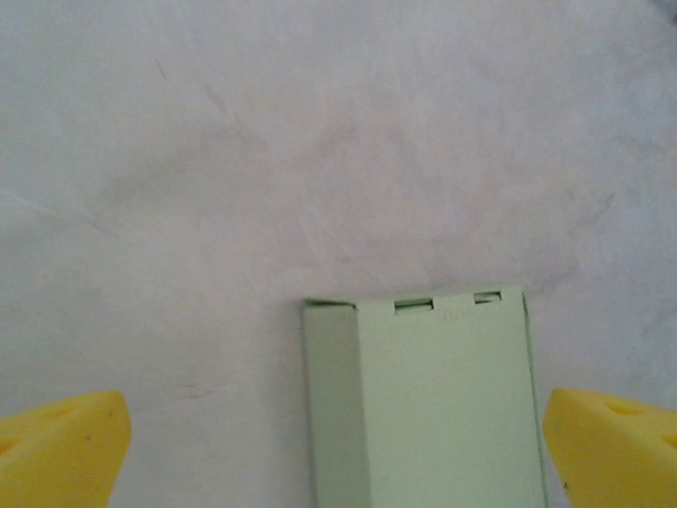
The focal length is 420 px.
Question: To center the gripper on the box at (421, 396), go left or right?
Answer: right

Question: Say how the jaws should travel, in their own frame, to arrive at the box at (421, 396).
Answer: right: 1.3 inches / down: 1.7 inches / forward: 1.9 inches

